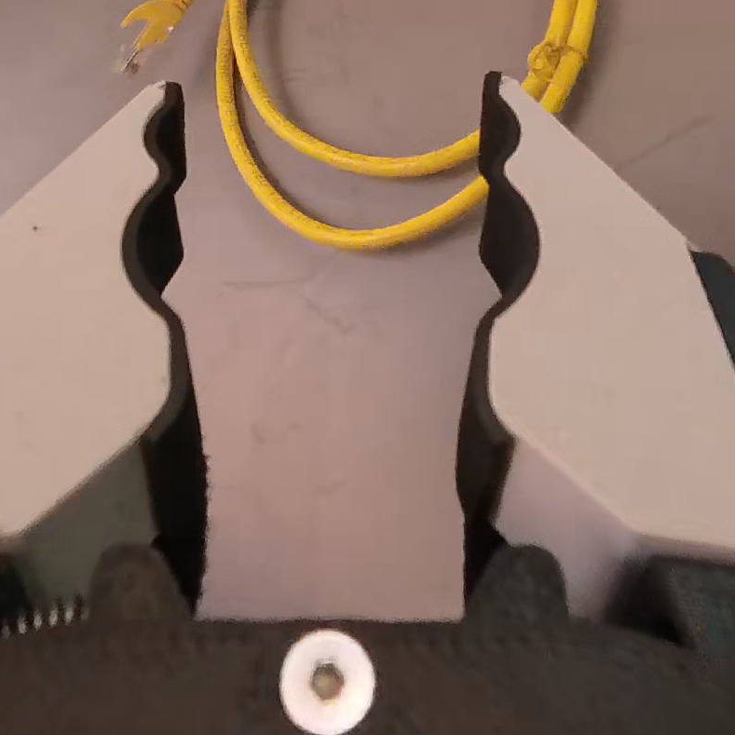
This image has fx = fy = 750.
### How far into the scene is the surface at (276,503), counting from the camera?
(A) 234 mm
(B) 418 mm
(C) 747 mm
(A) 234 mm

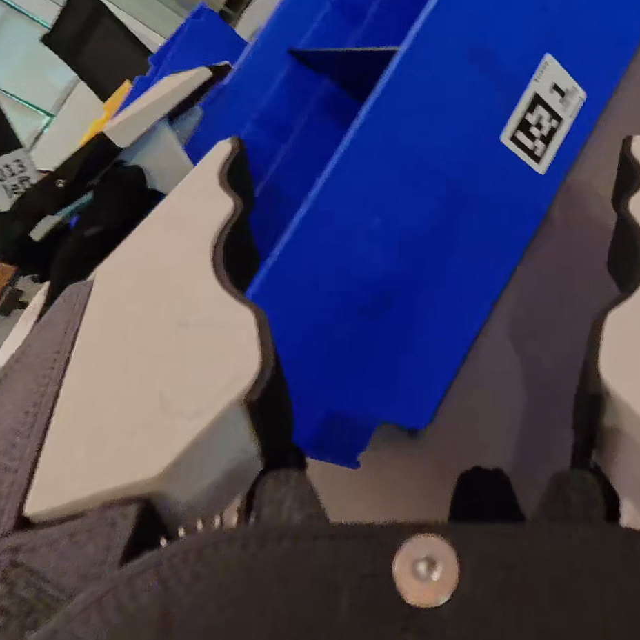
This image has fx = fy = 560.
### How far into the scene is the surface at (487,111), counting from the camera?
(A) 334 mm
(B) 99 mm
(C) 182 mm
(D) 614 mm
(C) 182 mm

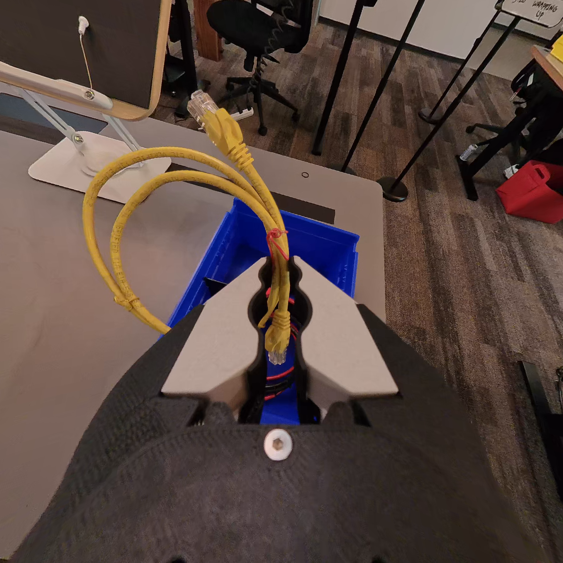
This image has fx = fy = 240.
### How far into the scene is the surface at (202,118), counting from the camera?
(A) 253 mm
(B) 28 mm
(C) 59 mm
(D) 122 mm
(D) 122 mm

